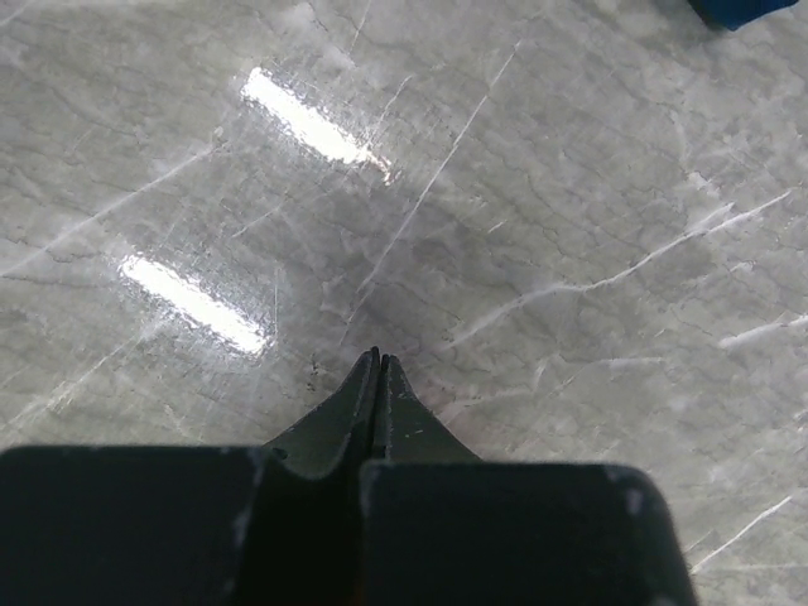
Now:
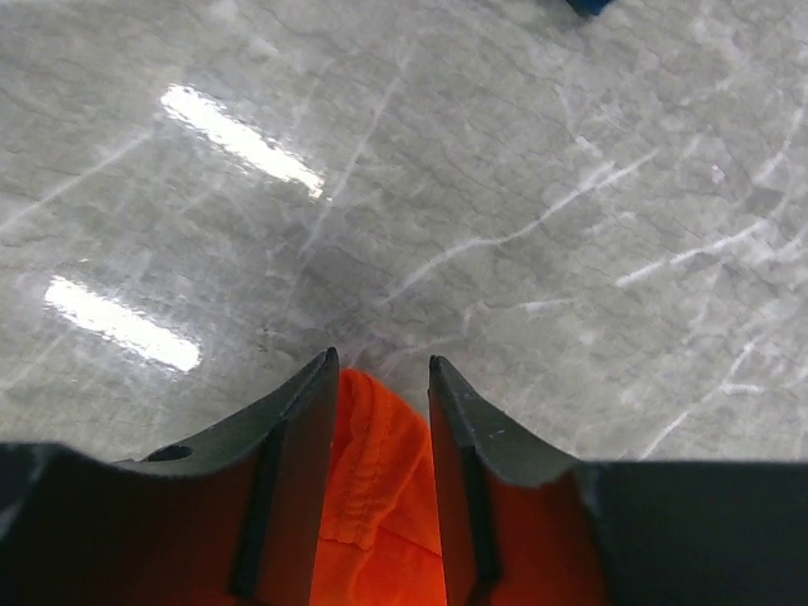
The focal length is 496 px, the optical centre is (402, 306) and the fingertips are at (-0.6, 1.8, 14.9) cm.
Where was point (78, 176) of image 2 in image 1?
[133, 192]
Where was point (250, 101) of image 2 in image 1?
[319, 118]
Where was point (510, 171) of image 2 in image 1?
[606, 208]
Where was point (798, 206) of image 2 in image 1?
out of view
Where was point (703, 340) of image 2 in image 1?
out of view
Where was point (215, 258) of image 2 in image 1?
[267, 287]
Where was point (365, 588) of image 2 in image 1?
out of view
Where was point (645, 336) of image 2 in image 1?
[748, 407]
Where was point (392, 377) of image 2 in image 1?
[449, 427]
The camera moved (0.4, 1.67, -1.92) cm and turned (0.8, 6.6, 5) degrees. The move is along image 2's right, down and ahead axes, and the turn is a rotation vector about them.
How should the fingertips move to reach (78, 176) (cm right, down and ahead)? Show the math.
Match in image 1: (133, 192)
Lens distortion: small
Without the rotation = (133, 192) rotated by (-0.8, -6.6, -5) degrees = (45, 219)
Disparity in y = 219 - 176 = 43 px
Pixels from centre = 219 - 306 = -87 px
Depth = (focal length · move down - pixels from centre · move ahead) / disparity = (496 · 1.67 - (-87) · (-1.92)) / 43 = (828.32 - 167.04) / 43 = 661.28 / 43 = 15.4 cm
Right of the camera ≈ -10.2 cm
Down from the camera ≈ -4.1 cm
From the fingertips = (right, down, depth) - fingertips = (-10.2, -4.1, 15.4) - (-0.6, 1.8, 14.9) = (-9.6, -5.9, 0.5) cm
Between the fingers? no
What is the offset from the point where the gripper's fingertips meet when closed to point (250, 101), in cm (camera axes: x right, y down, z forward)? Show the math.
Match in image 1: (319, 118)
Lens distortion: small
Without the rotation = (319, 118) rotated by (-0.8, -6.6, -5) degrees = (243, 131)
Disparity in y = 131 - 101 = 30 px
Pixels from centre = 131 - 306 = -175 px
Depth = (focal length · move down - pixels from centre · move ahead) / disparity = (496 · 1.67 - (-175) · (-1.92)) / 30 = (828.32 - 336) / 30 = 492.32 / 30 = 16.4 cm
Right of the camera = (x - centre x) · depth / focal length = (250 - 402) · 16.4 / 496 = -5.0 cm
Down from the camera = (y - centre y) · depth / focal length = (101 - 306) · 16.4 / 496 = -6.8 cm
From the fingertips = (right, down, depth) - fingertips = (-5.0, -6.8, 16.4) - (-0.6, 1.8, 14.9) = (-4.4, -8.6, 1.5) cm
Between the fingers? no
